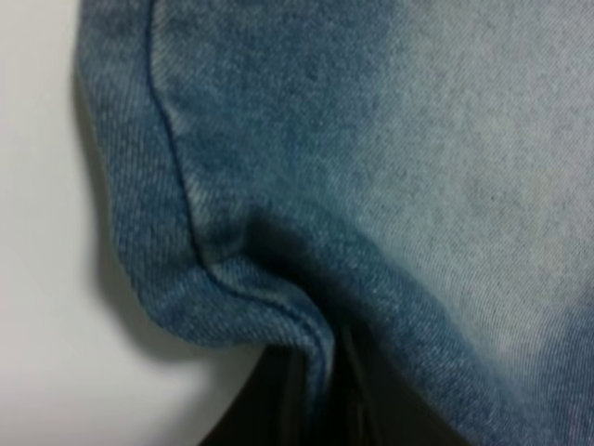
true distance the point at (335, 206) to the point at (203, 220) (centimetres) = 3
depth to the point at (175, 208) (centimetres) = 10
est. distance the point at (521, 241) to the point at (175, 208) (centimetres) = 9
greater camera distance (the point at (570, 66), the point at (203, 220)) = point at (570, 66)
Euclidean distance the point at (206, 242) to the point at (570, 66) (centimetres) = 10
